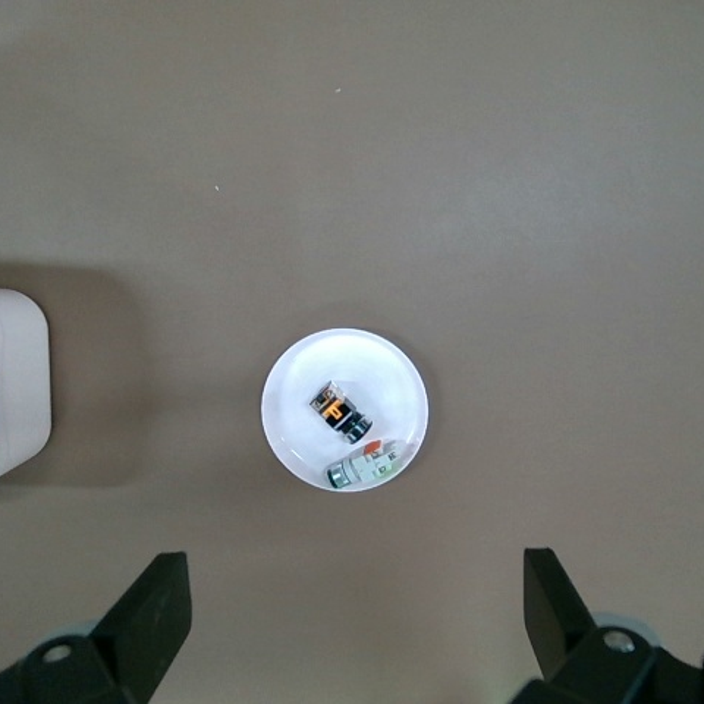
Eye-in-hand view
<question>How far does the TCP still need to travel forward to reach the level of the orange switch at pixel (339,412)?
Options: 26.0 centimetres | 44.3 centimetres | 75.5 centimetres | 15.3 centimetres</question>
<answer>44.3 centimetres</answer>
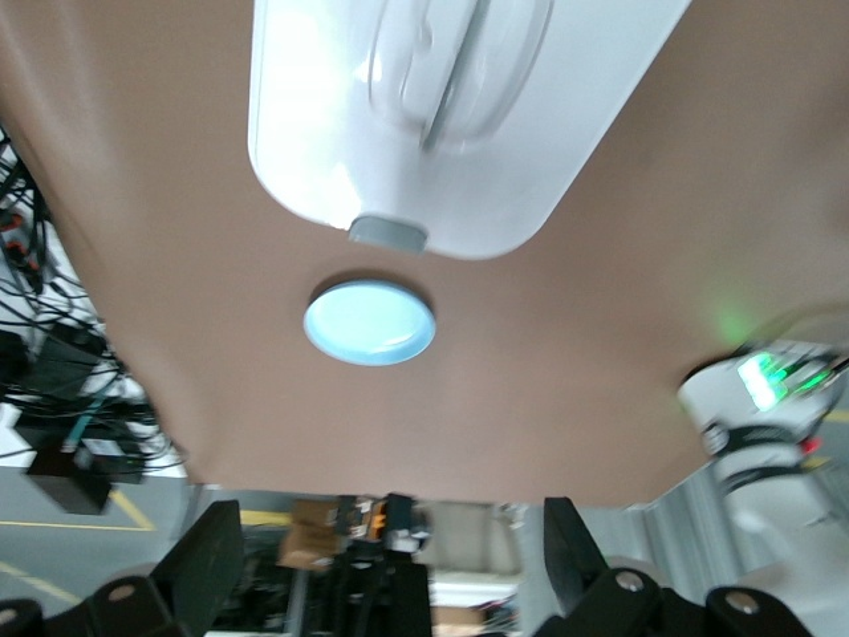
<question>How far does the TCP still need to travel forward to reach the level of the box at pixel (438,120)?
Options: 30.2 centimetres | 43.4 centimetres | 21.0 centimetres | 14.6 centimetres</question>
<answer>21.0 centimetres</answer>
